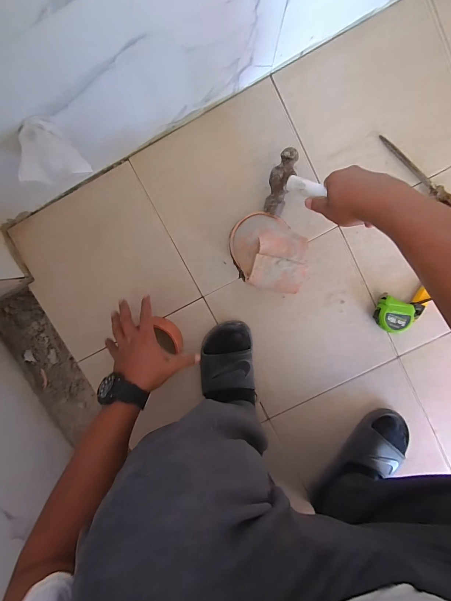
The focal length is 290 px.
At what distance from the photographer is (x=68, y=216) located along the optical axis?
21.41 inches

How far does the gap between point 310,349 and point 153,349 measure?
32.4 cm

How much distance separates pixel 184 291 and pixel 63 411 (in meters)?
0.37

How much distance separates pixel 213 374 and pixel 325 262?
308 mm

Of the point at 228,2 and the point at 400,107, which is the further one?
the point at 400,107

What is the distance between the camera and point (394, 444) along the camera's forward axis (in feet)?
1.90

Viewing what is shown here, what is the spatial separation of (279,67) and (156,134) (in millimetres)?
247

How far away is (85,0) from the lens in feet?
0.82

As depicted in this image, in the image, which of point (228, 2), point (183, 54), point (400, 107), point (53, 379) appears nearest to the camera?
point (228, 2)

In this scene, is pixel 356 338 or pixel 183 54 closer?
pixel 183 54

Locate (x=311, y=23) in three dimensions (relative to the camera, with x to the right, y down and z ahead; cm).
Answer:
(13.2, -42.6, 44.5)

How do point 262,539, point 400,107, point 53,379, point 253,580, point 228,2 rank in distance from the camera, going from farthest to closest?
point 53,379
point 400,107
point 228,2
point 262,539
point 253,580

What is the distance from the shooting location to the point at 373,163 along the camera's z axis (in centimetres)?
53.9

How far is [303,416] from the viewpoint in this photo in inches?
24.95

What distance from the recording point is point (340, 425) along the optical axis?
63.7 centimetres

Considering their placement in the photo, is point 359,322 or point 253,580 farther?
point 359,322

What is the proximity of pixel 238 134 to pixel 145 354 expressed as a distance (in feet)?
1.40

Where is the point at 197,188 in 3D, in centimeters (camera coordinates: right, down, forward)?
(-5.4, -21.4, 55.5)

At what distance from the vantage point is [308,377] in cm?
62.0

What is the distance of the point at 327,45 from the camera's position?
511 millimetres

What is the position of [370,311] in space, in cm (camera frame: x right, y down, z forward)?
(29.2, 2.2, 58.1)

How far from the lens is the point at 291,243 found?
1.482ft

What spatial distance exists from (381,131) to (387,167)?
0.209 feet
